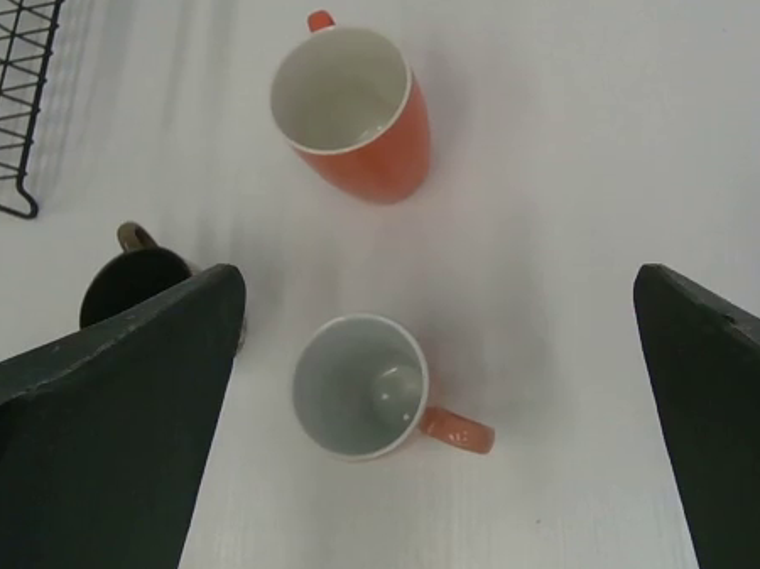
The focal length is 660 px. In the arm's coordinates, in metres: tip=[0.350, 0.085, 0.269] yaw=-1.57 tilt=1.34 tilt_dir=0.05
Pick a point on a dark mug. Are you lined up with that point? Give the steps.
Dark mug: at (130, 281)
Going straight down, the gripper lands at: (525, 421)
Error right in the picture ≈ -0.215 m
Error up in the picture ≈ 0.070 m
Picture right, in the arm's axes = (cos(yaw), sin(yaw)) = (cos(-1.57), sin(-1.57)) = (0.001, -1.000)
Picture up, in the arm's axes = (-sin(yaw), cos(yaw)) = (1.000, 0.001)
Move = error right × picture right + error up × picture up = -0.215 × (0.001, -1.000) + 0.070 × (1.000, 0.001) = (0.070, 0.215) m
New position = tip + move = (0.350, 0.085) + (0.070, 0.215) = (0.420, 0.300) m
Distance to move = √(0.070² + 0.215²) = 0.226 m
Lined up (within 0.02 m)? 0.226 ≥ 0.02, so no
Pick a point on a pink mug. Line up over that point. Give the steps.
Pink mug: at (362, 385)
Going straight down, the gripper lands at: (525, 421)
Error right in the picture ≈ -0.091 m
Error up in the picture ≈ 0.019 m
Picture right, in the arm's axes = (cos(yaw), sin(yaw)) = (cos(-1.57), sin(-1.57)) = (0.001, -1.000)
Picture up, in the arm's axes = (-sin(yaw), cos(yaw)) = (1.000, 0.001)
Move = error right × picture right + error up × picture up = -0.091 × (0.001, -1.000) + 0.019 × (1.000, 0.001) = (0.019, 0.091) m
New position = tip + move = (0.350, 0.085) + (0.019, 0.091) = (0.369, 0.176) m
Distance to move = √(0.019² + 0.091²) = 0.093 m
Already lined up (within 0.02 m)? 0.093 ≥ 0.02, so no
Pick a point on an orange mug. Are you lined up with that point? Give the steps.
Orange mug: at (357, 115)
Going straight down, the gripper lands at: (525, 421)
Error right in the picture ≈ -0.097 m
Error up in the picture ≈ 0.182 m
Picture right, in the arm's axes = (cos(yaw), sin(yaw)) = (cos(-1.57), sin(-1.57)) = (0.001, -1.000)
Picture up, in the arm's axes = (-sin(yaw), cos(yaw)) = (1.000, 0.001)
Move = error right × picture right + error up × picture up = -0.097 × (0.001, -1.000) + 0.182 × (1.000, 0.001) = (0.182, 0.097) m
New position = tip + move = (0.350, 0.085) + (0.182, 0.097) = (0.532, 0.182) m
Distance to move = √(0.182² + 0.097²) = 0.206 m
Lined up (within 0.02 m)? 0.206 ≥ 0.02, so no
